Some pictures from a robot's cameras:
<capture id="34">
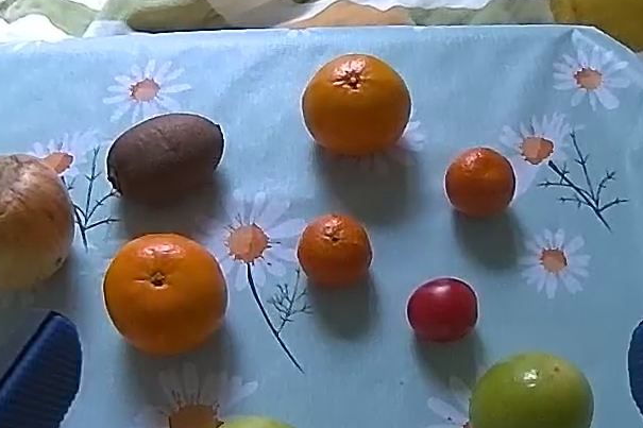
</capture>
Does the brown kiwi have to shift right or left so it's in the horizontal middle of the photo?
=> right
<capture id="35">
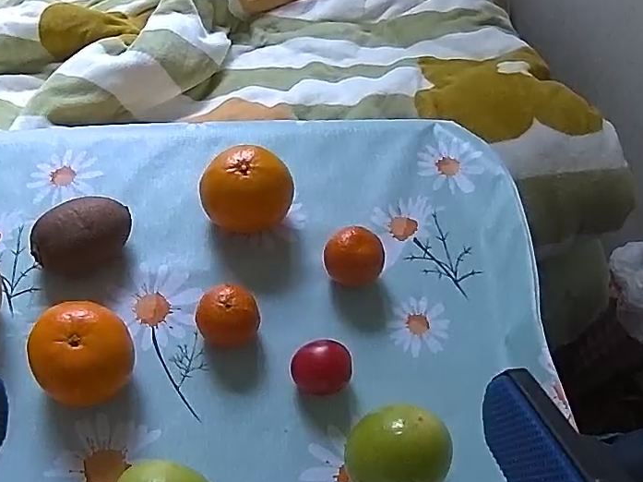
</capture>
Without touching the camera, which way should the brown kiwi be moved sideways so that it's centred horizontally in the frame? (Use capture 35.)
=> right
